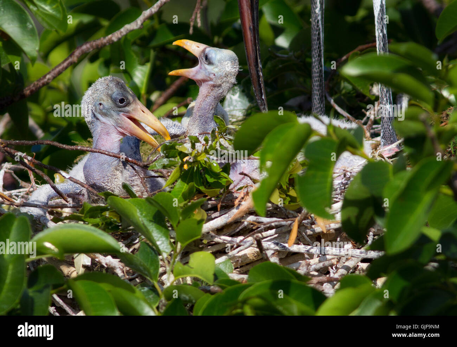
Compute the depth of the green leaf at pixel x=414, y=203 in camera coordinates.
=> 68.4 cm
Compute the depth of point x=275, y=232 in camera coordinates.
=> 100.4 cm
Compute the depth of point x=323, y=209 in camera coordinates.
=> 72.8 cm
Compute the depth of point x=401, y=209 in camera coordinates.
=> 68.3 cm
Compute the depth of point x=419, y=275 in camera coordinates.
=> 72.7 cm
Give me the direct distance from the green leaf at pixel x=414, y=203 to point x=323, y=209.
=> 9.6 cm
